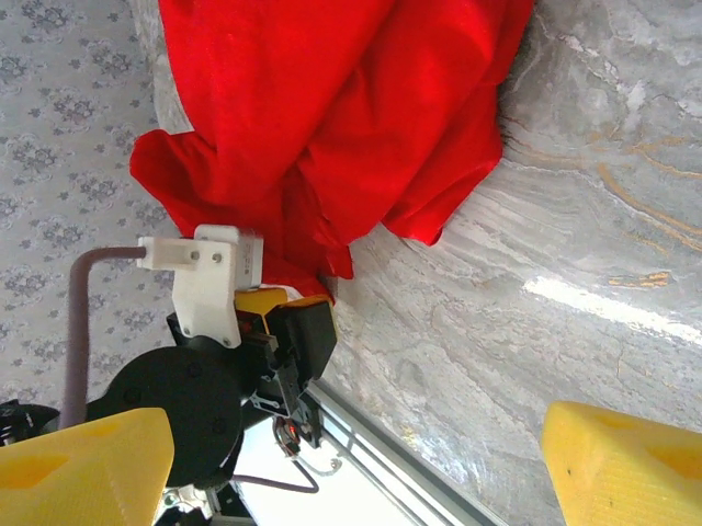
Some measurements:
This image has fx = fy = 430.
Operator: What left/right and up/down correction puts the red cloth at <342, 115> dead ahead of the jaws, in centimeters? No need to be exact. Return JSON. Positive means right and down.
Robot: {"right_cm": 0, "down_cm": -5}
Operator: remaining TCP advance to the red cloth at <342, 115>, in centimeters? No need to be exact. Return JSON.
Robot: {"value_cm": 14}
